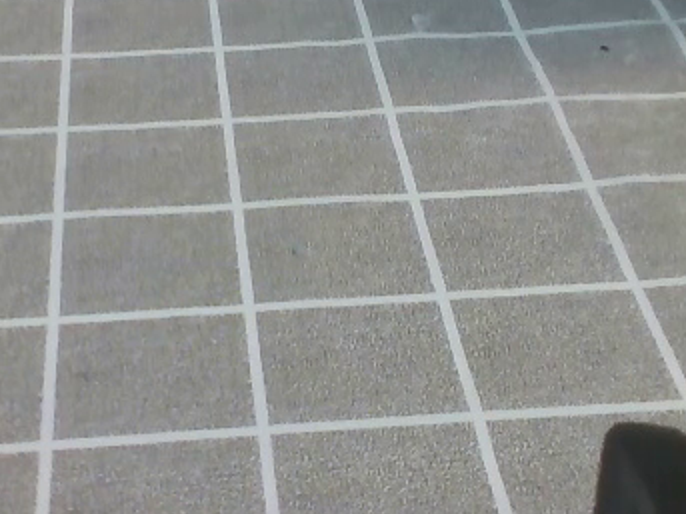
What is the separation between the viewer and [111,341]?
0.291 metres

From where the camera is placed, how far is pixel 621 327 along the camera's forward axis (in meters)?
0.303

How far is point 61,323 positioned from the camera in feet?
0.968

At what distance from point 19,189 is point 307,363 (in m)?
0.102

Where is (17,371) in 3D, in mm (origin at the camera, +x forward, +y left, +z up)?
(283, 77, -27)

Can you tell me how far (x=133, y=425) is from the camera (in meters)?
0.273

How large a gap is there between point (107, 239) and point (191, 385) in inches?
2.24

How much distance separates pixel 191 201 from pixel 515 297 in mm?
91

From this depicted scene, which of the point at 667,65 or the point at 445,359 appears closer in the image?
the point at 445,359

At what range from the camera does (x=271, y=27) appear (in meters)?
0.398

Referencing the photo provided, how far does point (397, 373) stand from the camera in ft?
0.946

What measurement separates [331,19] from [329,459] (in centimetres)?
18.2

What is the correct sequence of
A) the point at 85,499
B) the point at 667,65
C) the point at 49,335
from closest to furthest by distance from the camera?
the point at 85,499, the point at 49,335, the point at 667,65

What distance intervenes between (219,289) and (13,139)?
8.8cm

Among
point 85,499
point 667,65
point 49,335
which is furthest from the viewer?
point 667,65

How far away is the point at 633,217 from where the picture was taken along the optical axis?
0.334 meters

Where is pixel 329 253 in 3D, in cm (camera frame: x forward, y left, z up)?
(31.8, 0.4, 0.1)

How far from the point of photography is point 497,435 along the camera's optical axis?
276 millimetres

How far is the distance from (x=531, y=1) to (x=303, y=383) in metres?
0.188

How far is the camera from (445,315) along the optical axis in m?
0.303

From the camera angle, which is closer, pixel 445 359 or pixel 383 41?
pixel 445 359

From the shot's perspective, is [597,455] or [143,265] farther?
[143,265]

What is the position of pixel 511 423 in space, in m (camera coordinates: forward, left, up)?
(0.279, -0.038, -0.038)
